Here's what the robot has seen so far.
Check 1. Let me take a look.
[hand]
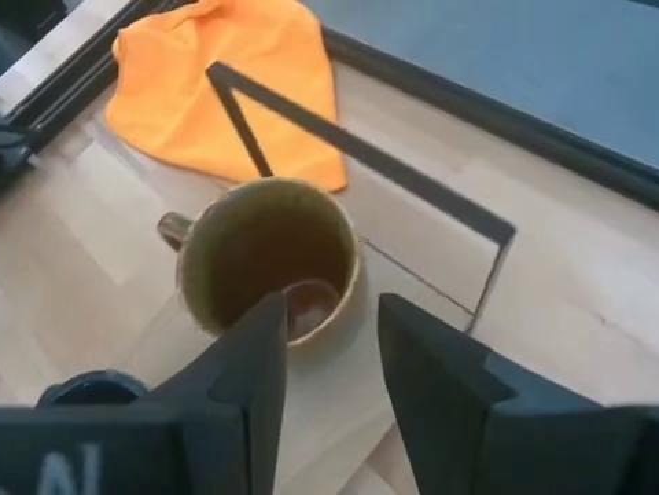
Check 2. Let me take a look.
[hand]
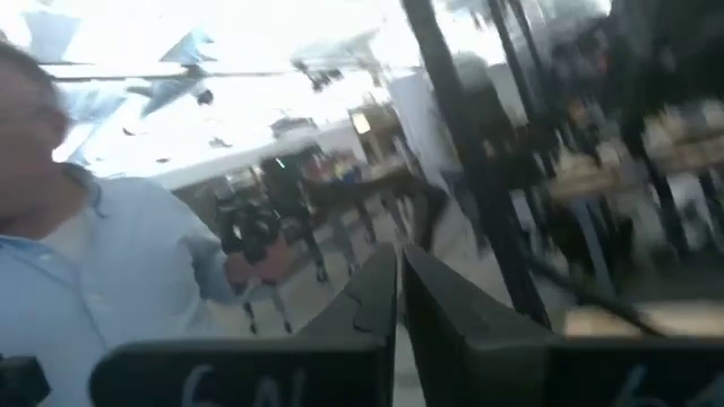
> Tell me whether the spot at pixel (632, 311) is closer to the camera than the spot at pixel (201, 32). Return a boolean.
True
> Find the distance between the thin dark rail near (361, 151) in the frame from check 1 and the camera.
22.2 centimetres.
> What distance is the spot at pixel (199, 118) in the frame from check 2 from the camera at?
339.2 centimetres.
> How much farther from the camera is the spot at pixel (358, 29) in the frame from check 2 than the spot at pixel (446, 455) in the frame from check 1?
332.9 centimetres.
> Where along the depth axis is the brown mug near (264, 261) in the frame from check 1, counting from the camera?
30.0 centimetres.
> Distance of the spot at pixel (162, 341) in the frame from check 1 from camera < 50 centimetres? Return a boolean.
True
